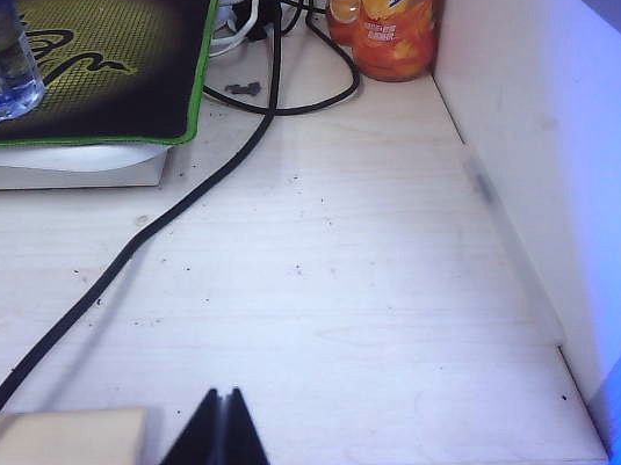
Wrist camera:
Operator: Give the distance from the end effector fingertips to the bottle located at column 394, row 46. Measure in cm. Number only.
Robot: 37
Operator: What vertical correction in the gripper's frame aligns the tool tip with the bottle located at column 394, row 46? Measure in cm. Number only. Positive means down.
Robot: 4
